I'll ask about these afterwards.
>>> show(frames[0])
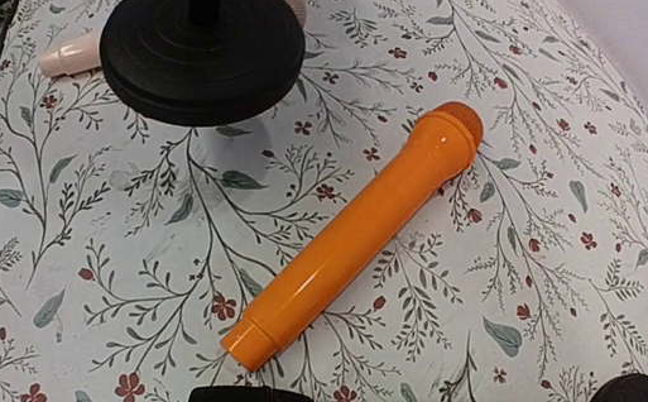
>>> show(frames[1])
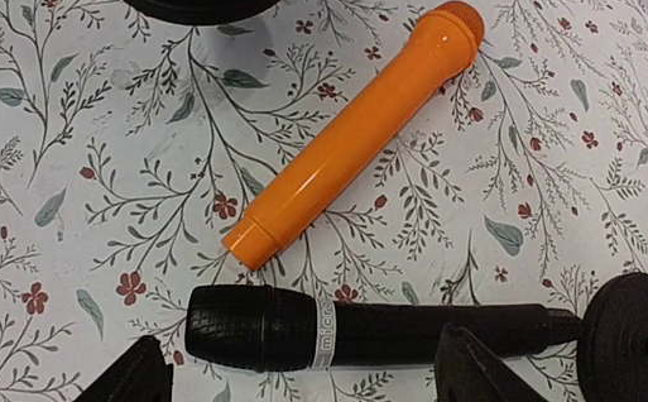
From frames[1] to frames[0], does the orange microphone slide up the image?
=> no
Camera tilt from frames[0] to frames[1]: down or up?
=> down
